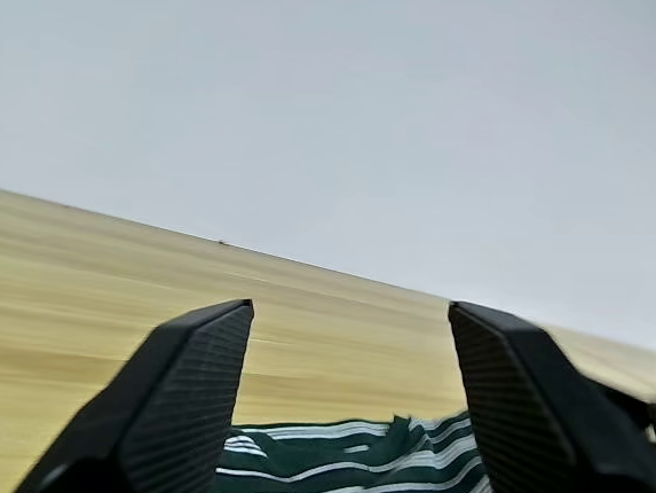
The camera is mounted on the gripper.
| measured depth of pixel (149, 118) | 52 centimeters. |
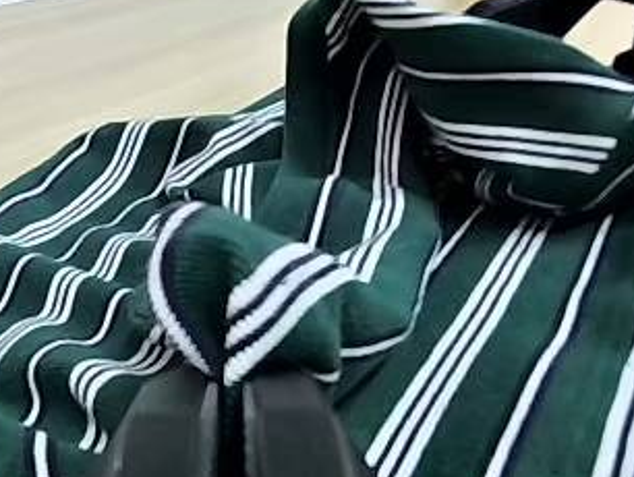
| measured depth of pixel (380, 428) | 13 centimeters. |
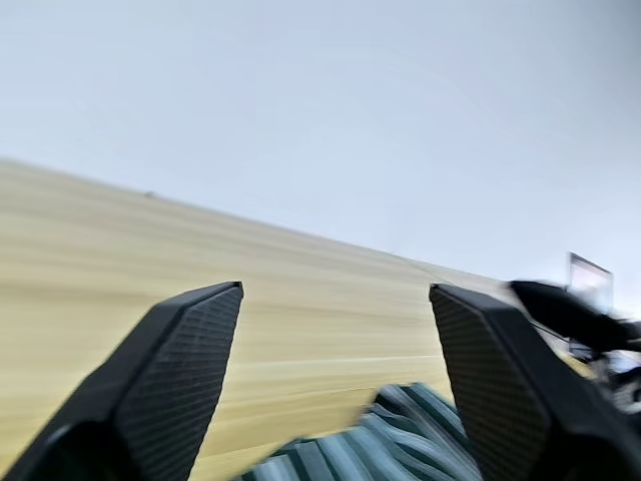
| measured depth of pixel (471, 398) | 7 centimeters. |
